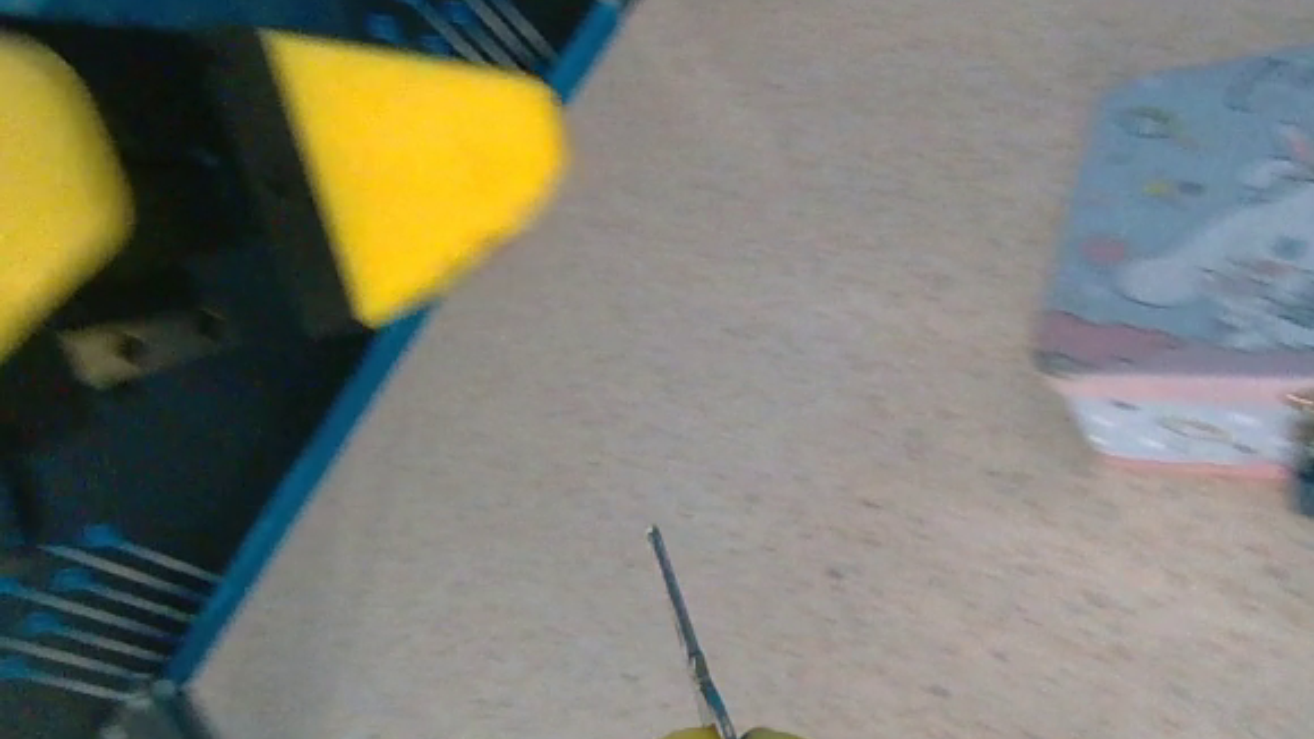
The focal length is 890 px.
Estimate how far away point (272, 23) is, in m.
0.656
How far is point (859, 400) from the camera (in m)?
0.429
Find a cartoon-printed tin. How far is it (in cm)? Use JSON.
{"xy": [1247, 318], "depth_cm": 26.3}
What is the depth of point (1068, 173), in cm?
42.1
